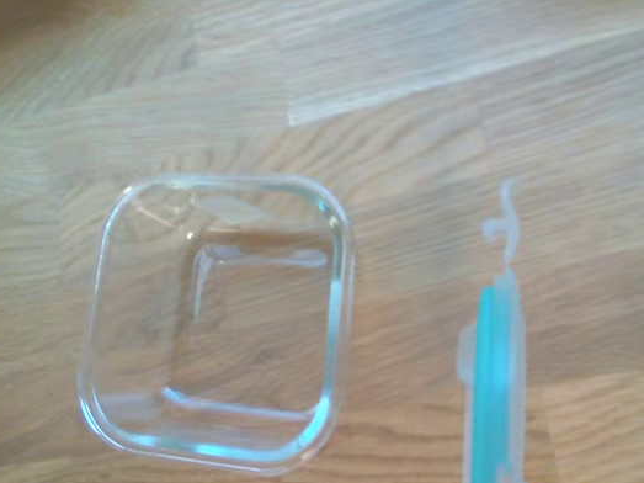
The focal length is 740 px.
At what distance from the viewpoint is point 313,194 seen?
0.388 m

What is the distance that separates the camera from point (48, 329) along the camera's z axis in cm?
42.5

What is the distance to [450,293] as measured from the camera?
0.355 meters

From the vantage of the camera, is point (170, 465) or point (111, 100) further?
point (111, 100)

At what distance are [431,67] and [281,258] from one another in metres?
0.126

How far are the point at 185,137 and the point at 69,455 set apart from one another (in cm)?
18.5

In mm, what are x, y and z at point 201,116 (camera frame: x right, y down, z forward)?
(-69, -71, 419)

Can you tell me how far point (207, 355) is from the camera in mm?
390

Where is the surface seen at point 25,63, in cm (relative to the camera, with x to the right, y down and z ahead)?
(-18.6, -11.2, 46.7)

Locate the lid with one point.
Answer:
(494,399)

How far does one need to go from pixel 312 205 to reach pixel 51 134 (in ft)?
0.581

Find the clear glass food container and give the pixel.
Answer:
(221, 325)

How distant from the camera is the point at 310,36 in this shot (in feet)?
1.331

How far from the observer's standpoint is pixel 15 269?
1.443ft

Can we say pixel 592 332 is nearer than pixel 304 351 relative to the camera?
Yes

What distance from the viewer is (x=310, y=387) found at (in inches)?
14.48

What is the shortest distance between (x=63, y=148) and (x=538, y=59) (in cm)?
27.6

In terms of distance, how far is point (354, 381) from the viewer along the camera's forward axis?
36.3 centimetres

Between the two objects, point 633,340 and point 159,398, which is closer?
point 633,340
